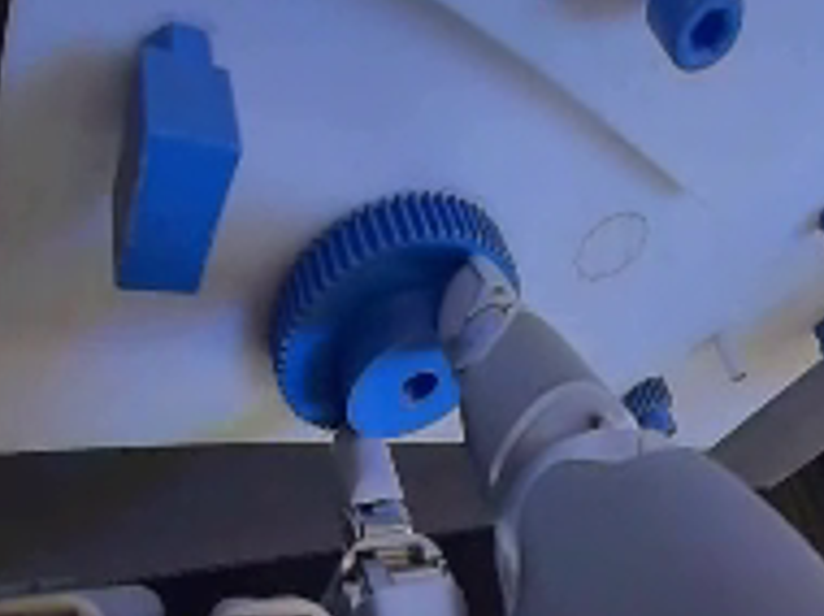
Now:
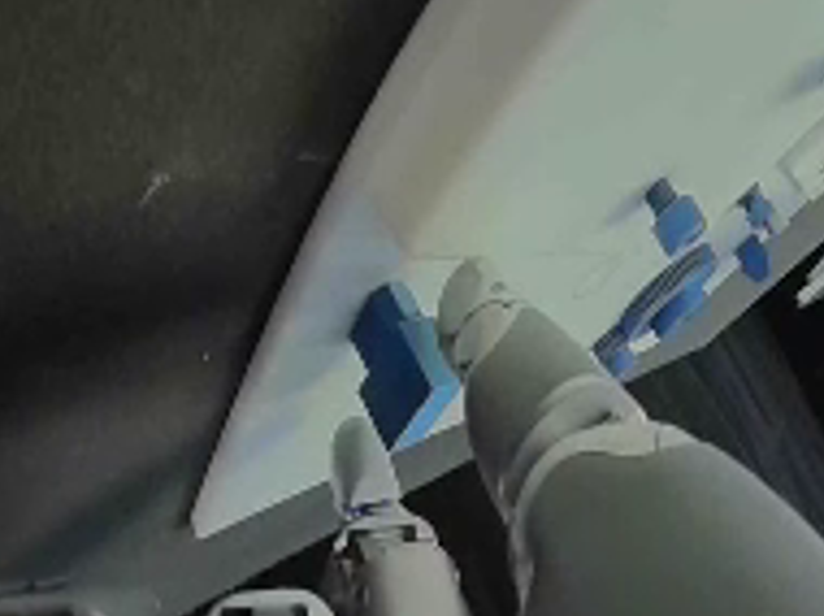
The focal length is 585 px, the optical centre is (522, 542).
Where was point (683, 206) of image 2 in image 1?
out of view
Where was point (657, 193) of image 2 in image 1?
out of view
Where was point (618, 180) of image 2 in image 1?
out of view
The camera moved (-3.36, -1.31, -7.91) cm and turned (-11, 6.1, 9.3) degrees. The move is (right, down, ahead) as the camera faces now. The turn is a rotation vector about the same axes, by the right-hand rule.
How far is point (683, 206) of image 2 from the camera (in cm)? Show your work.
Match in image 1: out of view, so can't triangulate
Depth by eye ≈ 13.1 cm
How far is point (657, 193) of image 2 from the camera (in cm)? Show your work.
Match in image 1: out of view, so can't triangulate
Depth by eye ≈ 13.5 cm
